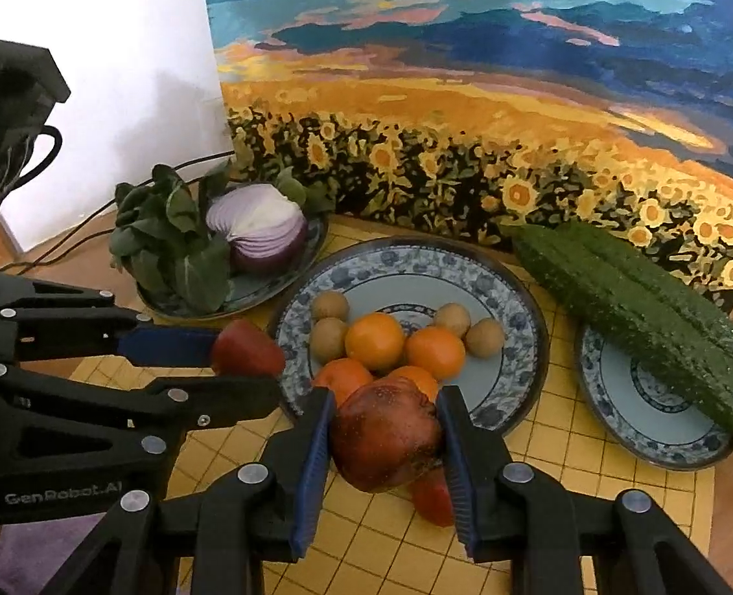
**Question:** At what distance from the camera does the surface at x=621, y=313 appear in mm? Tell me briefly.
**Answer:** The camera is 197 millimetres from the surface at x=621, y=313.

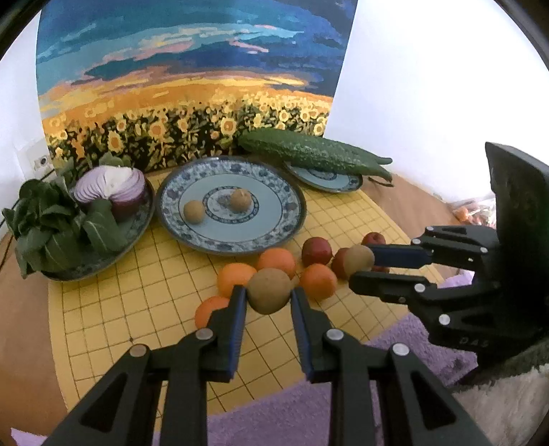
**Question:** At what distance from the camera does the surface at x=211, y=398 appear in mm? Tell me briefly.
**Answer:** The camera is 117 millimetres from the surface at x=211, y=398.

